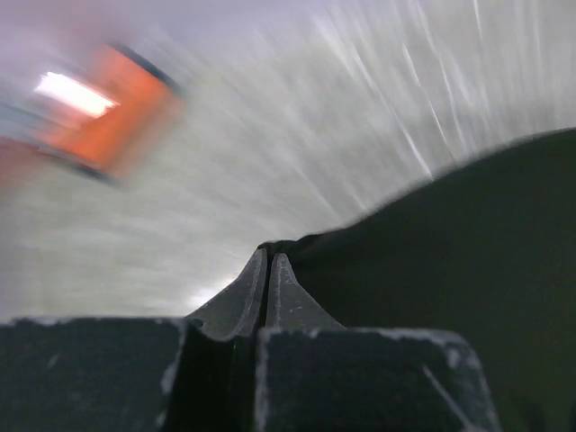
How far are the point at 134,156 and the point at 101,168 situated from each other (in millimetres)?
51

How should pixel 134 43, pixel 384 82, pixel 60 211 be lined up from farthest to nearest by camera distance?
pixel 384 82 > pixel 60 211 > pixel 134 43

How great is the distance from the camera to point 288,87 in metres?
0.440

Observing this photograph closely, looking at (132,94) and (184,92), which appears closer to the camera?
(132,94)

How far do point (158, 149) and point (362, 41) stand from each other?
0.961ft

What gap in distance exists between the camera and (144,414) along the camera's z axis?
2.9 centimetres

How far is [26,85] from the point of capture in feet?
1.238

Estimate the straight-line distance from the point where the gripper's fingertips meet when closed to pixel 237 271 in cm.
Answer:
25.3

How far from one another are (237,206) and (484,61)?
14.41 inches

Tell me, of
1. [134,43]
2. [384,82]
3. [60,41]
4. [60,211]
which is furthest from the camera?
[384,82]

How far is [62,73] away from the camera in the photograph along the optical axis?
1.251 ft

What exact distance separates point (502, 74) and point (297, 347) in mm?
533

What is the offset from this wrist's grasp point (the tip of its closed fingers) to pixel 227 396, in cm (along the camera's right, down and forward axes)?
(-0.4, 1.1, -9.2)

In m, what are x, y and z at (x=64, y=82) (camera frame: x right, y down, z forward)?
(-0.249, -0.152, 0.389)

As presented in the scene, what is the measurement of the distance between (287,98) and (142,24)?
176 mm

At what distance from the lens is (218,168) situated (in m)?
0.418

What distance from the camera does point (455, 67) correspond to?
446mm

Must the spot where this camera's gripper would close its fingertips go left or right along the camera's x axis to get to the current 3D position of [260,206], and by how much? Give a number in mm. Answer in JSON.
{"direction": "left", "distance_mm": 24}

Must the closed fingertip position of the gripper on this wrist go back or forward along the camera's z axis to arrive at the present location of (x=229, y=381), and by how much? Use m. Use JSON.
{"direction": "back", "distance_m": 0.097}

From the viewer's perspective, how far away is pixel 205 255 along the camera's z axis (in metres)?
0.397

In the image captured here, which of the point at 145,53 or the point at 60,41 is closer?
the point at 60,41

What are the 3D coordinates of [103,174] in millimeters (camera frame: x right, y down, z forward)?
(-198, -48, 380)

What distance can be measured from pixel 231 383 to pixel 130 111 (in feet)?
1.267

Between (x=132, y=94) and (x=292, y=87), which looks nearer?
(x=132, y=94)

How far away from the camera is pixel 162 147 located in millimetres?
424

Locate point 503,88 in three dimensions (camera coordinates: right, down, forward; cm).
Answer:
(27.4, -16.4, 44.0)

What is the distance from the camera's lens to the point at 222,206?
0.409 meters
